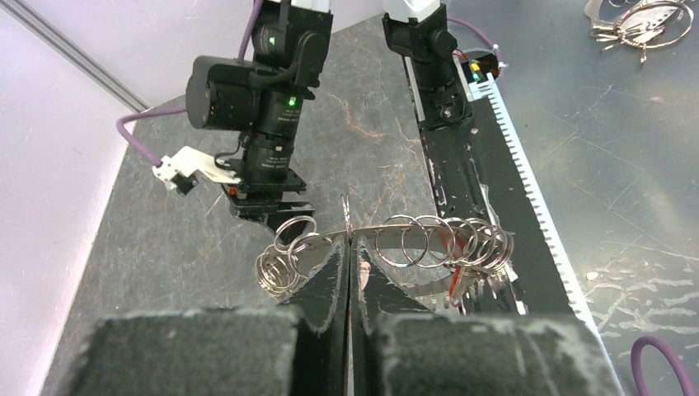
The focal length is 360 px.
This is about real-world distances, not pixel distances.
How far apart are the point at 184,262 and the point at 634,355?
2.048 feet

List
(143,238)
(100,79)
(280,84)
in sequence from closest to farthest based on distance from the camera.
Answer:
(280,84) → (143,238) → (100,79)

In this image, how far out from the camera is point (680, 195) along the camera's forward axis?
0.391 meters

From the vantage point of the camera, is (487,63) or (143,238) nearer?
(487,63)

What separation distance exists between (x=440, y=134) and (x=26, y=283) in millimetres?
775

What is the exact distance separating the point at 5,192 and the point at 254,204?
22.99 inches

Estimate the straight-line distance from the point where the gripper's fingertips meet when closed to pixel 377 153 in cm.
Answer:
44.2

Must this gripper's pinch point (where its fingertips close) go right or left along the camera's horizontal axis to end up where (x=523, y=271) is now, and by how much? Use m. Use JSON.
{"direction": "right", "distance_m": 0.196}

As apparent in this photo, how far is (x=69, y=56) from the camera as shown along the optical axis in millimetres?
822

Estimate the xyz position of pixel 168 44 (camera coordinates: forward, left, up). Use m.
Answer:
(0.836, 0.442, 0.367)

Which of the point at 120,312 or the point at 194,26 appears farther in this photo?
the point at 194,26

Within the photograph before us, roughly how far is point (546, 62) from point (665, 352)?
0.415 m

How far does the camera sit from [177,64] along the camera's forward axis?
2.905 ft

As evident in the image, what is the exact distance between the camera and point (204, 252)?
2.004 ft

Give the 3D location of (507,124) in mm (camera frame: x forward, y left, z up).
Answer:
(516, -221, 109)

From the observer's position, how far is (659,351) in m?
0.329

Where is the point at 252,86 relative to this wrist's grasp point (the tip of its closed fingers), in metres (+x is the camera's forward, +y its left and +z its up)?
(0.199, 0.098, 0.129)

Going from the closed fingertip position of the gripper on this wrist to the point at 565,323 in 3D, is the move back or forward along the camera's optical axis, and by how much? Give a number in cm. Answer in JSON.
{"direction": "back", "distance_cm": 11.5}

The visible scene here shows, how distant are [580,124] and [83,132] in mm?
993

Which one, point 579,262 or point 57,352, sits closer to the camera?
point 579,262

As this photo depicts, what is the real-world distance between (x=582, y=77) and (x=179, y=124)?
0.818 metres

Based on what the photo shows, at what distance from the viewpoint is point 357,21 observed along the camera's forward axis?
31.10 inches

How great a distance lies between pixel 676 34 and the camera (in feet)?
1.591

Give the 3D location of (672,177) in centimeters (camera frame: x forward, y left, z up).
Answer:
(40.2, -36.2, 2.4)

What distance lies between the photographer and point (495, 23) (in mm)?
627

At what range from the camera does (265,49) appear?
1.178ft

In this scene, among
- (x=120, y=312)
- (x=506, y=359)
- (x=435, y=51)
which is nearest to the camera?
(x=506, y=359)
